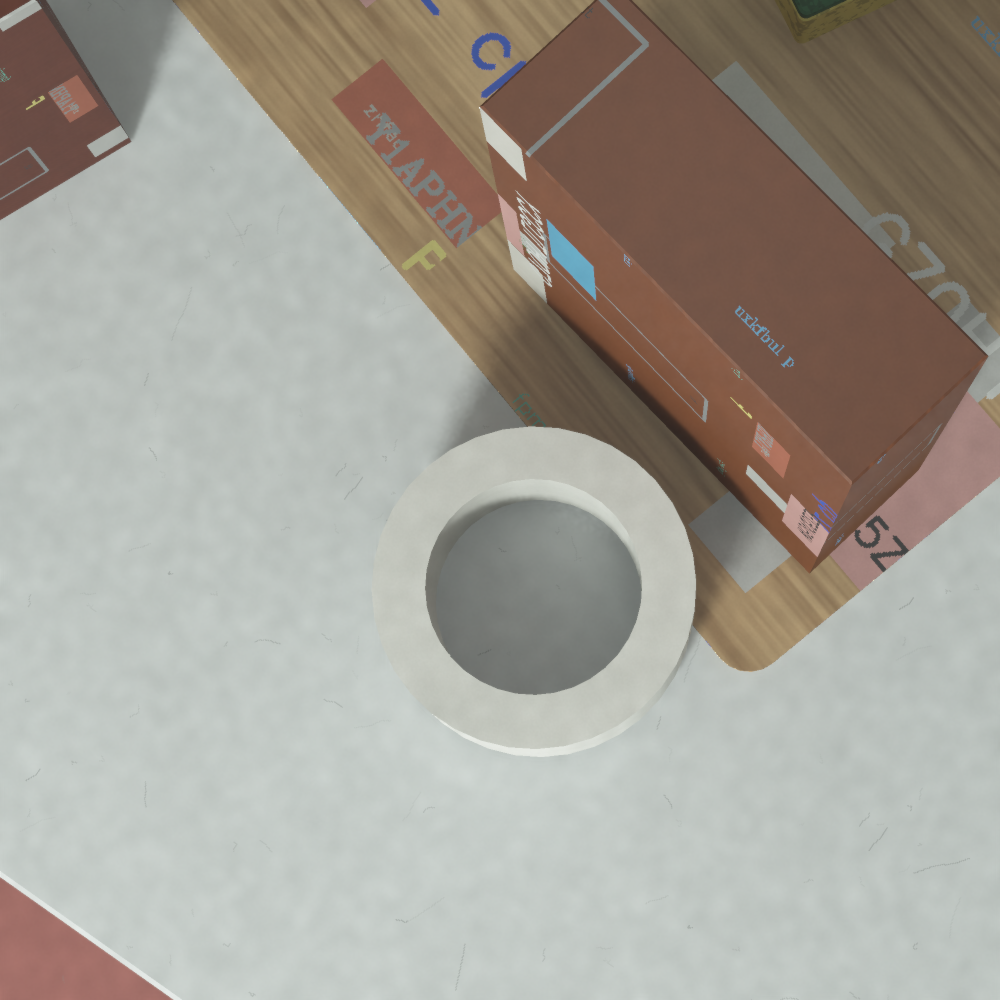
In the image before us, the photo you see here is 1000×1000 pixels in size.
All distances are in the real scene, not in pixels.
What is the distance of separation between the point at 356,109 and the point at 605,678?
24.5 cm

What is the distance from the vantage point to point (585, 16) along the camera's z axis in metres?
0.793

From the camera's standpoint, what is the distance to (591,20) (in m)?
0.793

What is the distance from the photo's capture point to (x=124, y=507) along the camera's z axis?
990 mm

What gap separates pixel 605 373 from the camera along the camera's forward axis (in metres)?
0.986

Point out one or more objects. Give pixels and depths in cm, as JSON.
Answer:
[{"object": "box", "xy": [720, 279], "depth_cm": 77.9}]

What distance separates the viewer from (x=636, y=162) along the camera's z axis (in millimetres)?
786

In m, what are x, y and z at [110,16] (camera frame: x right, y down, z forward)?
(-0.150, -0.186, 1.020)

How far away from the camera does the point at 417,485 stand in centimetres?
93.5

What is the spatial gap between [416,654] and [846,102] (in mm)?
268

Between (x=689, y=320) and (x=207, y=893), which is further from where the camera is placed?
(x=207, y=893)

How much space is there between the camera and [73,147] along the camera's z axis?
3.228 feet

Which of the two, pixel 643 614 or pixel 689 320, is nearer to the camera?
pixel 689 320

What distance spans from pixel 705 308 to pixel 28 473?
0.325 m

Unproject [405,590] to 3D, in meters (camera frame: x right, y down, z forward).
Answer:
(-0.033, 0.032, 0.929)

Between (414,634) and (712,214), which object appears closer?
(712,214)

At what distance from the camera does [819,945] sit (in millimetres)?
952

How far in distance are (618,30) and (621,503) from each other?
197 mm
